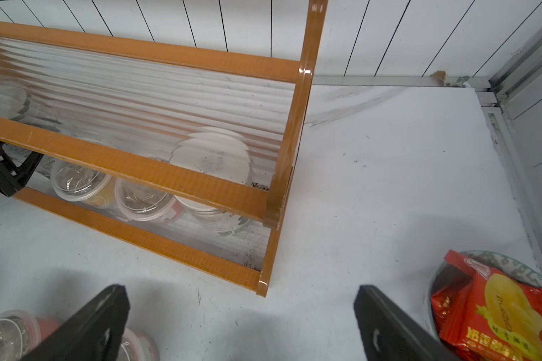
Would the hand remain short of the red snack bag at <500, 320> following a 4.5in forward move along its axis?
no
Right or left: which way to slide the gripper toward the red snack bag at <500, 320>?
right
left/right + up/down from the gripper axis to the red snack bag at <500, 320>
8.3in to the right, then 4.2in down
